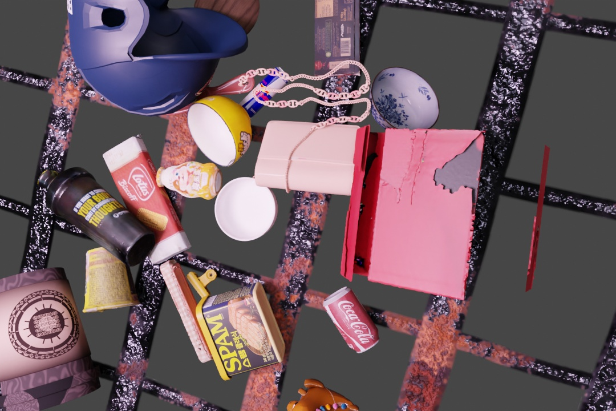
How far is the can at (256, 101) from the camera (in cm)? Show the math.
Edge pixels: (249, 116), (286, 80)
Physical span ≈ 8.8 cm
Apparent span = √((286 - 249)² + (116 - 80)²) = 52 px
Focal length ≈ 520 px
Distance from the camera = focal length × physical span / apparent span = 520 × 8.8 / 52 = 88.0 cm
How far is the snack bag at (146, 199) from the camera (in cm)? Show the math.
Edge pixels: (120, 142), (172, 257)
Physical span ≈ 22.4 cm
Apparent span = √((172 - 120)² + (257 - 142)²) = 126 px
Distance from the camera = focal length × physical span / apparent span = 520 × 22.4 / 126 = 92.4 cm
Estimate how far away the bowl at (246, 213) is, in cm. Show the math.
Edge pixels: (246, 177), (246, 241)
Physical span ≈ 10.8 cm
Apparent span = 241 - 177 = 64 px
Distance from the camera = focal length × physical span / apparent span = 520 × 10.8 / 64 = 87.8 cm
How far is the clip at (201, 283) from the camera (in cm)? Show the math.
Edge pixels: (186, 276), (216, 276)
Physical span ≈ 5.3 cm
Apparent span = 216 - 186 = 30 px
Distance from the camera = focal length × physical span / apparent span = 520 × 5.3 / 30 = 91.9 cm
